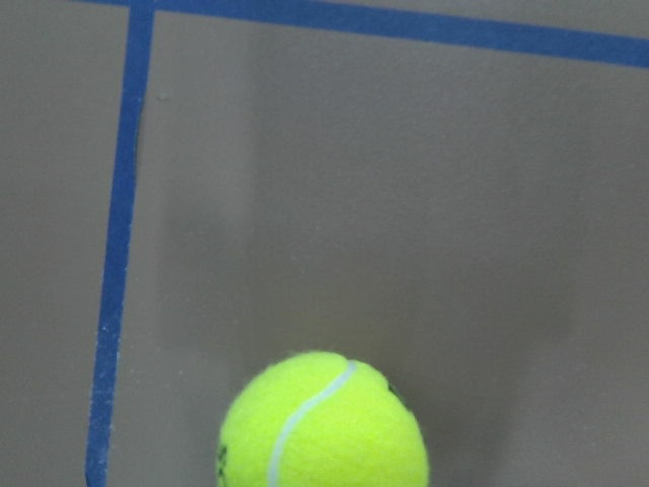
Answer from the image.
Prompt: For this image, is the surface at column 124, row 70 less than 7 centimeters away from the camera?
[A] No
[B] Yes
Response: A

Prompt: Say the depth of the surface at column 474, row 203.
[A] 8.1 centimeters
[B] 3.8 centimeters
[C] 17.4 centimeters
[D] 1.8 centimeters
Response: C

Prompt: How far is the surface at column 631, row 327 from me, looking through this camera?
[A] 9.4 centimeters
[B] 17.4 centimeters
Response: B

